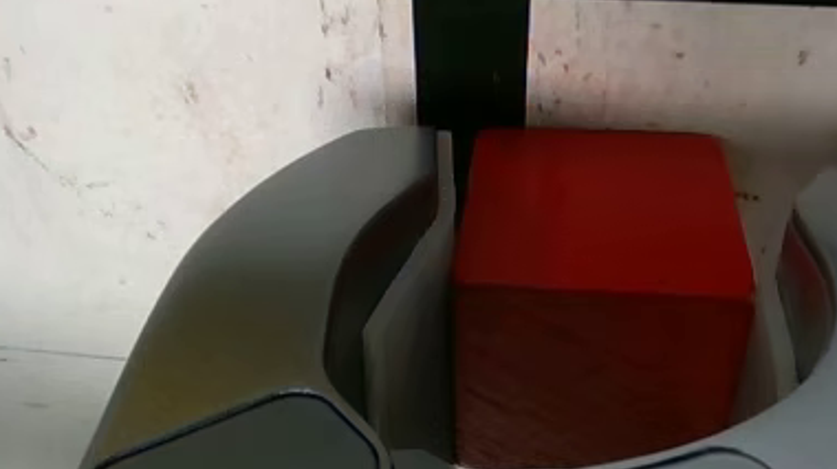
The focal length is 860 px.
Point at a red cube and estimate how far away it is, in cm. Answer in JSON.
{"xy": [602, 267], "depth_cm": 11.4}
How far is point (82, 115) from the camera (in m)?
0.156
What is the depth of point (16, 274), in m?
0.186
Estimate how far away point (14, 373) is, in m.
0.210
